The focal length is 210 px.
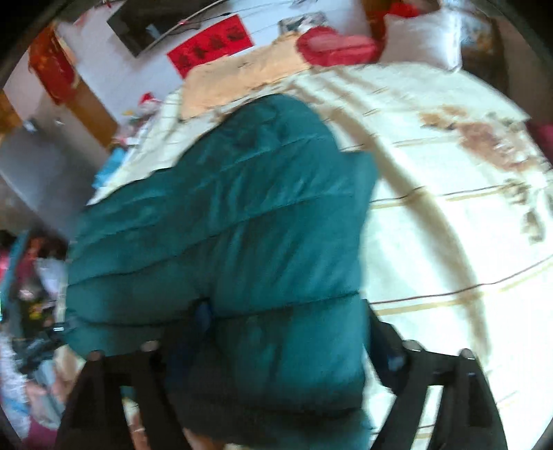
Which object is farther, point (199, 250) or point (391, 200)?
point (391, 200)

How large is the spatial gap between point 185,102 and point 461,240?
3.811 feet

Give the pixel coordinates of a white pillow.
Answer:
(421, 38)

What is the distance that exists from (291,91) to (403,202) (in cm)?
43.8

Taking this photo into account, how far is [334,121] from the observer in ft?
0.909

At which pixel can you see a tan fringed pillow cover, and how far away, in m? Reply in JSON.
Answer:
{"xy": [241, 76], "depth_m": 0.716}

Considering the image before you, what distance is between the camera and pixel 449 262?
0.126 metres

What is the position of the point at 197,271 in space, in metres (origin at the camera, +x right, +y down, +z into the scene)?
(-0.046, 0.015, 0.115)

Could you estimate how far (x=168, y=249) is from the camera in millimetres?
130

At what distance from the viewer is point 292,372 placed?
0.076 metres

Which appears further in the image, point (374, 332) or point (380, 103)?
point (380, 103)

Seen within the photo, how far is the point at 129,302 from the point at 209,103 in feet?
3.284

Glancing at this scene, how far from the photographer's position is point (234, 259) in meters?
0.105

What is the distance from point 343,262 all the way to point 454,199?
157mm

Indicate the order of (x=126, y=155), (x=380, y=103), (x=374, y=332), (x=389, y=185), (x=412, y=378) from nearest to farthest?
(x=412, y=378)
(x=374, y=332)
(x=389, y=185)
(x=380, y=103)
(x=126, y=155)

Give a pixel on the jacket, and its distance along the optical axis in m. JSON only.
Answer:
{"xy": [234, 235], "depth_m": 0.111}

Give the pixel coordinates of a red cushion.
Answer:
(335, 45)

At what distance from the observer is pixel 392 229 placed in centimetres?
16.1

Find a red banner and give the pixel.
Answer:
(210, 45)

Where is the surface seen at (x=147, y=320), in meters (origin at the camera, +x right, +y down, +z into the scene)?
(-0.085, 0.048, 0.113)

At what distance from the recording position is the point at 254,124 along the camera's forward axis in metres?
0.143

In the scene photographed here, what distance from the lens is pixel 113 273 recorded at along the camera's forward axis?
0.137 meters
